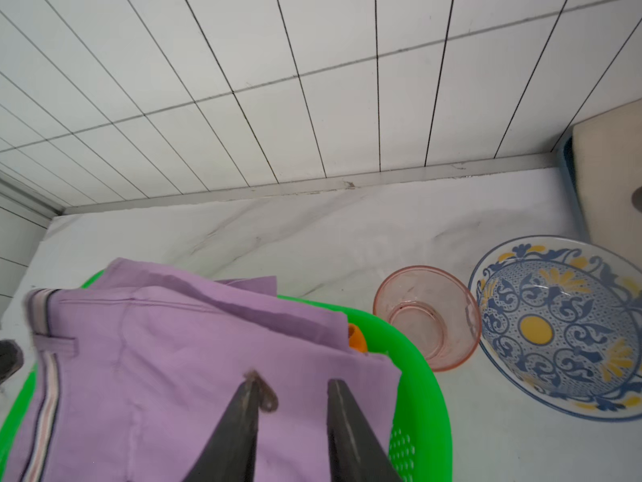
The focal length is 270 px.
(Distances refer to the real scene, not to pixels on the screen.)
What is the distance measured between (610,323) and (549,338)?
38mm

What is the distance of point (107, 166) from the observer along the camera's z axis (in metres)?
0.399

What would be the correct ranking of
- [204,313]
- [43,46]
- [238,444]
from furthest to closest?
[43,46], [204,313], [238,444]

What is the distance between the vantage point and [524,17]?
9.16 inches

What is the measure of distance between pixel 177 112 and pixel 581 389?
452 mm

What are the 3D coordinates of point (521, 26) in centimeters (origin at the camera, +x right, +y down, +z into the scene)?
(16.2, -16.4, 23.9)

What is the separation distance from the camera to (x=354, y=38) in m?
0.246

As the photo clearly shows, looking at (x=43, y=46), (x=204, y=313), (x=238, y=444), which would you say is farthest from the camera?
(x=43, y=46)

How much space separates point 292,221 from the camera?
379mm

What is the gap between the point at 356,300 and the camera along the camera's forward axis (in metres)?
0.308

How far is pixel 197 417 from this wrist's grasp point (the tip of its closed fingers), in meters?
0.111

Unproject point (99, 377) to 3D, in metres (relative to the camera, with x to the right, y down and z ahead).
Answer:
(-0.160, 0.092, 0.179)

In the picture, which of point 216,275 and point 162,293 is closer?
point 162,293

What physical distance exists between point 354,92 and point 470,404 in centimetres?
29.7

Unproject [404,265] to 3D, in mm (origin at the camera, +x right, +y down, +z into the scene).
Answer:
(92, 25, 315)

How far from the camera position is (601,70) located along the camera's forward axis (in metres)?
0.269

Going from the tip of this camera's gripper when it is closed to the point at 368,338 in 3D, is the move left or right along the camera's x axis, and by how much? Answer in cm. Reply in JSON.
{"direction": "right", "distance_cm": 4.1}

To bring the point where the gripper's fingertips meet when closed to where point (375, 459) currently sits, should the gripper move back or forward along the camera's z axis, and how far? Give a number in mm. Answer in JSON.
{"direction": "back", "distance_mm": 31}

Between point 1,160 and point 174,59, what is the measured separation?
406 millimetres

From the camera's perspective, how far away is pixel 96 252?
1.459ft

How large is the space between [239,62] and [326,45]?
0.290 feet

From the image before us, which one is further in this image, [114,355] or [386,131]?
[386,131]

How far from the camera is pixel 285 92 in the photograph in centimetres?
29.0

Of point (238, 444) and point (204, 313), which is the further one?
point (204, 313)

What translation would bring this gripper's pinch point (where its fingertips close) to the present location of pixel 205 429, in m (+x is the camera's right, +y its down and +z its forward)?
(-0.064, 0.059, 0.067)

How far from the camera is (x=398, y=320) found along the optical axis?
27.9 cm

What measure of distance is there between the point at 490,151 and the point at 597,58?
0.107 meters
